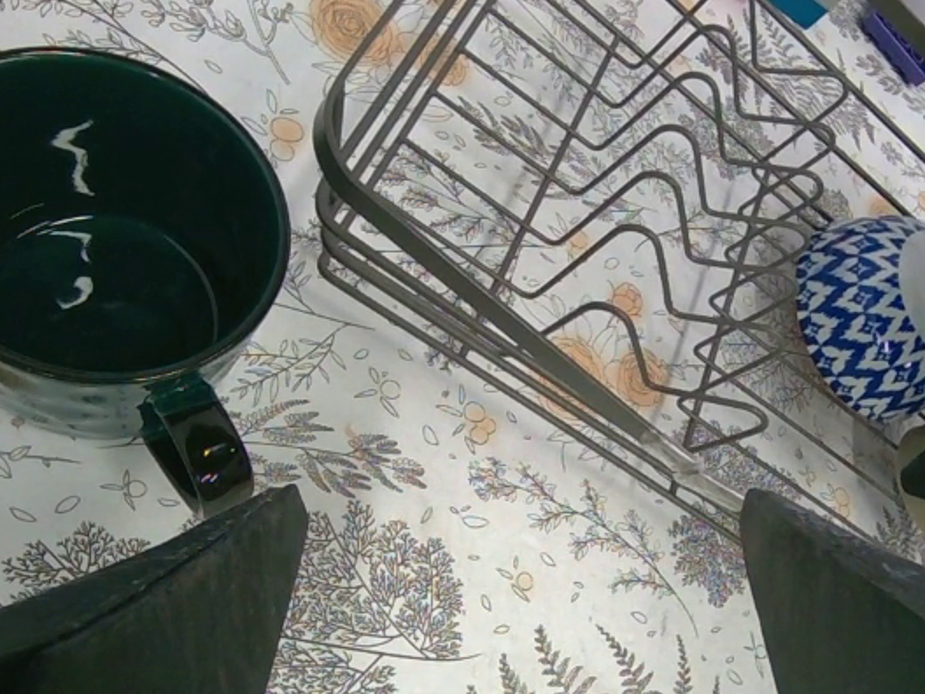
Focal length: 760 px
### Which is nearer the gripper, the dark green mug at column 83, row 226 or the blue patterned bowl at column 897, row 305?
dark green mug

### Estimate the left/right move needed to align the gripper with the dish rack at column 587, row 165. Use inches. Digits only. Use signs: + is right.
1.3

